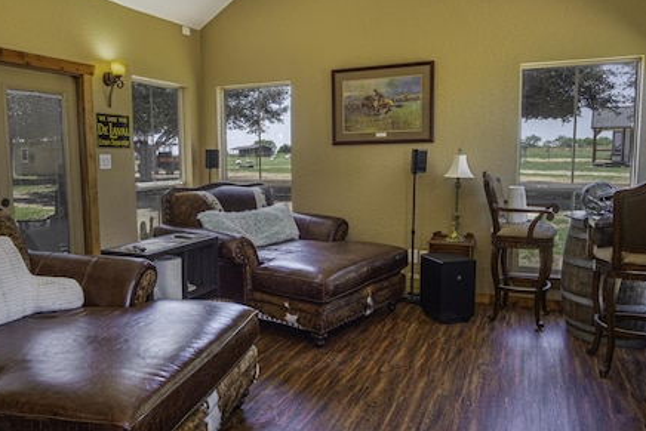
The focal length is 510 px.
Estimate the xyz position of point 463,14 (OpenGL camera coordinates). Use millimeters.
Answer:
(1132, 1641, -4263)

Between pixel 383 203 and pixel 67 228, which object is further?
pixel 383 203

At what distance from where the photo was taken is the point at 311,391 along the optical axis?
2703mm

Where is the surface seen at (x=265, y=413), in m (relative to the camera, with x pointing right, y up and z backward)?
(-0.28, -0.96, -2.45)

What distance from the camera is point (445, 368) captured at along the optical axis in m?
3.04

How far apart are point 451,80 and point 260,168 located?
6.62 feet

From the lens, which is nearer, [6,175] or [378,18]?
[6,175]

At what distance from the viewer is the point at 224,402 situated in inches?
84.2

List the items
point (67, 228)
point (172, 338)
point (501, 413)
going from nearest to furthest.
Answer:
point (172, 338), point (501, 413), point (67, 228)

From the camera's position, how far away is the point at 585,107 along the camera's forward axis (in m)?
4.07

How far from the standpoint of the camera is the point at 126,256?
8.95ft

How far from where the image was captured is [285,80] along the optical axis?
16.2 ft

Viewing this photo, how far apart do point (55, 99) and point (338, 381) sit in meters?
2.93

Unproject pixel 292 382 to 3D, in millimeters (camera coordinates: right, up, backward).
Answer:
(-170, -918, -2805)

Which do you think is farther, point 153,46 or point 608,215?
point 153,46

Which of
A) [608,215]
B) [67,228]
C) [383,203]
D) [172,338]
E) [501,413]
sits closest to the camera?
[172,338]

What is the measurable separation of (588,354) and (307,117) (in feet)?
9.83

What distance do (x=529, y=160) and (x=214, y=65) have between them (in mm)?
3130

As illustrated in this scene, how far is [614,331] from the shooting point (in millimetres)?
3006

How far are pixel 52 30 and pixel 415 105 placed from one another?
2.92 meters

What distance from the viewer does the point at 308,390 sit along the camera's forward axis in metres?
2.72

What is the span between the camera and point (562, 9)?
13.1 feet

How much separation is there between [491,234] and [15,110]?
3767mm
